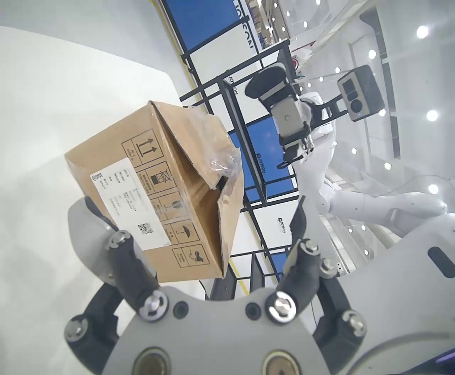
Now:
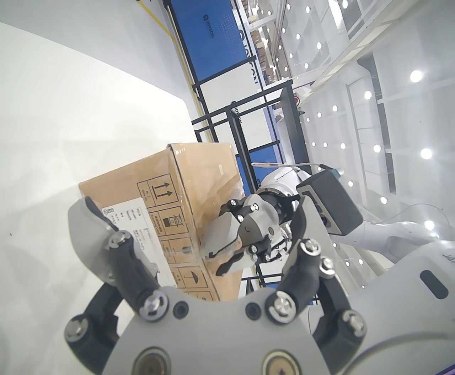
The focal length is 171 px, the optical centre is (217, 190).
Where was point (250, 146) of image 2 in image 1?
[247, 119]
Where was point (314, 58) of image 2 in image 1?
[313, 15]
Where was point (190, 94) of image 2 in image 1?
[179, 66]
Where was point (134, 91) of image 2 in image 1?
[106, 67]
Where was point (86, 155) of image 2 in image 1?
[55, 148]
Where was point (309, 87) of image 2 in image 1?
[309, 49]
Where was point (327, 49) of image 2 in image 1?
[327, 5]
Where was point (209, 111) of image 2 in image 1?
[202, 83]
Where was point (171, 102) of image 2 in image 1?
[153, 76]
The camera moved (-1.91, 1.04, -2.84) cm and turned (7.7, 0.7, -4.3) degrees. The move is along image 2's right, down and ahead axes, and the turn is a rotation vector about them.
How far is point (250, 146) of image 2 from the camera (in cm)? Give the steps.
Match in image 1: (247, 119)
Lens distortion: small
With the camera's turn undone = (247, 119) rotated by (-7.7, -0.7, 4.3) degrees = (248, 147)
Shift in x = 248 - 250 = -2 px, too small to triangulate
Depth ≈ 290.9 cm
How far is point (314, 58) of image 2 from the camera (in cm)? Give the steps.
Match in image 1: (313, 15)
Lens distortion: too large to triangulate
Depth ≈ 416.9 cm
